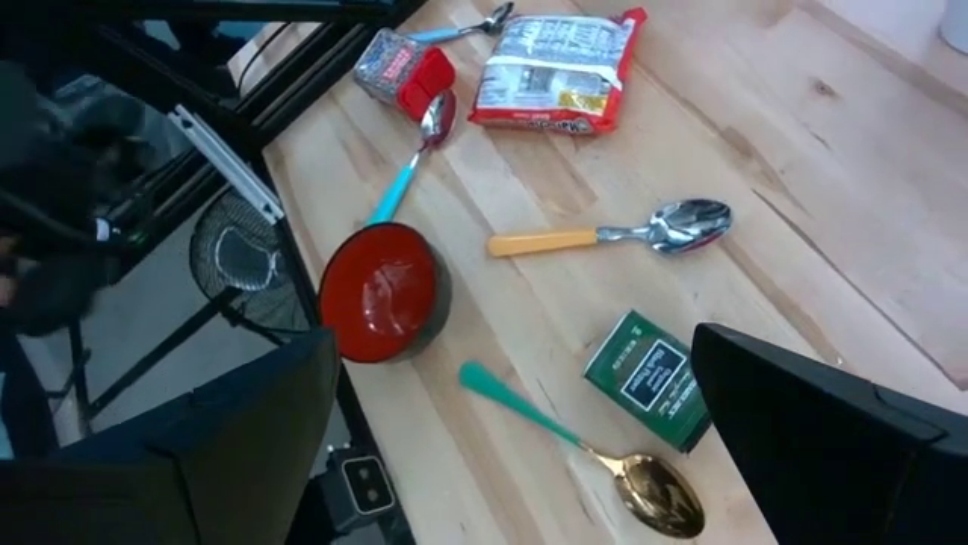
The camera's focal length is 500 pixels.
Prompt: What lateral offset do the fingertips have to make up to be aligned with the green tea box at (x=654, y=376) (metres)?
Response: Right 0.101 m.

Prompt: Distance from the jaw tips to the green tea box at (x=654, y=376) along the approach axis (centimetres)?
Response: 17.8 cm.

